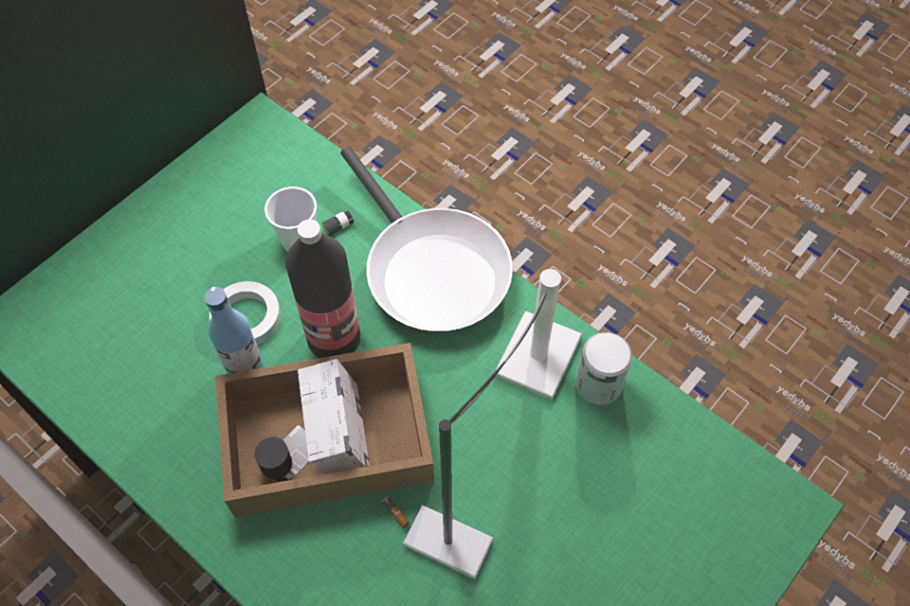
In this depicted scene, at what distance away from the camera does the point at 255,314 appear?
160.4 centimetres

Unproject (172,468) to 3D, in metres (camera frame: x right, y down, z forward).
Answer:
(-0.430, 0.251, 1.468)

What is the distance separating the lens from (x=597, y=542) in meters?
1.41

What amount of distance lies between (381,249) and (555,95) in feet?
4.25

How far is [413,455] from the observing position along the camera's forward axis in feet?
4.84

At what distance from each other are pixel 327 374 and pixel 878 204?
5.801ft

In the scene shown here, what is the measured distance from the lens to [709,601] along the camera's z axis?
4.481ft

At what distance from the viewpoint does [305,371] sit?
4.716ft

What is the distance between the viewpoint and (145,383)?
154.1 cm

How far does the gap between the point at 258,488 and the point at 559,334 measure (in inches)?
20.99

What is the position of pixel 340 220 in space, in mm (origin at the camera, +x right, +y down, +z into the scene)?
(-197, -143, 1671)

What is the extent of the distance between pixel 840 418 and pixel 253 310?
1.41 m

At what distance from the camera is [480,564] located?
1379 millimetres

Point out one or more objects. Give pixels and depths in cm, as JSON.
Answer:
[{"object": "bottle", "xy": [323, 292], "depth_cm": 137.6}, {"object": "cylinder", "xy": [273, 457], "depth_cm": 142.3}]

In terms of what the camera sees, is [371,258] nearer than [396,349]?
No

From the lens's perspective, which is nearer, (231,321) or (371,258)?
(231,321)

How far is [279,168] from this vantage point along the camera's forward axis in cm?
176.0

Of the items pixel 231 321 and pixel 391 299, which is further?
pixel 391 299
